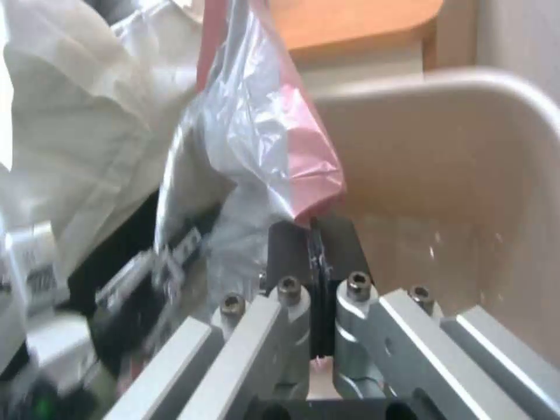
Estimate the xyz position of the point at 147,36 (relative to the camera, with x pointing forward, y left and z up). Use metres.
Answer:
(0.356, 0.168, 0.163)

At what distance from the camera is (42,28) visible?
0.244 meters

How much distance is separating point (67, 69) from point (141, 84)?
0.085 m

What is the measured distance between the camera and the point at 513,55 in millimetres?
536

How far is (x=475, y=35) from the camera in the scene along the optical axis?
1.726ft

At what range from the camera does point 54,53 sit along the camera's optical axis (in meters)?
0.252

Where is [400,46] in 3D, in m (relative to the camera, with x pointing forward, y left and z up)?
(0.316, -0.135, 0.136)

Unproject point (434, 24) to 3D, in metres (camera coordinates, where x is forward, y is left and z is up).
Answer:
(0.291, -0.160, 0.144)

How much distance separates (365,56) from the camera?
0.344 meters

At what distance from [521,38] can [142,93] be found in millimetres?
652

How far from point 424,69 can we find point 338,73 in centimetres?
10.5

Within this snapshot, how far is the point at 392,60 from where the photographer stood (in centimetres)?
33.0

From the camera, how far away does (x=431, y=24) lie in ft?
0.955

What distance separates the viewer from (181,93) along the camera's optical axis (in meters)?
0.393

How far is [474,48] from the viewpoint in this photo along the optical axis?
1.739 feet

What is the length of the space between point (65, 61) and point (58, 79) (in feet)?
0.047
